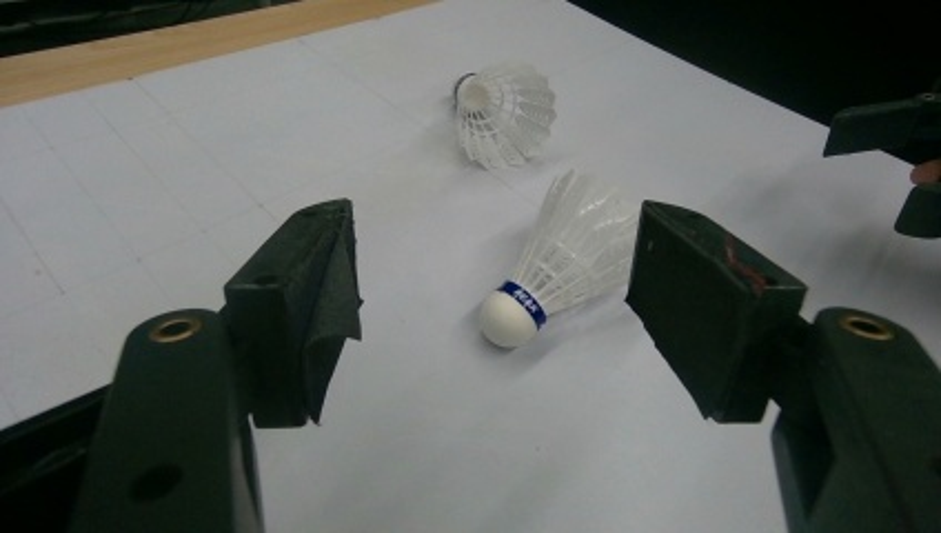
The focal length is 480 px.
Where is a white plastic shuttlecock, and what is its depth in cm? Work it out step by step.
Pixel: (573, 267)
Opposite edges: (525, 343), (615, 190)
Span in pixels = √((615 − 525)² + (343 − 190)²) = 178 px
Actual span ≈ 7.6 cm
Distance from the camera = focal length × actual span ÷ span in pixels = 480 × 7.6 ÷ 178 = 20.5 cm
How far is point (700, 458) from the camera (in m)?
0.19
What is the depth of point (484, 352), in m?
0.21
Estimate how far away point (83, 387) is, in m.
0.17
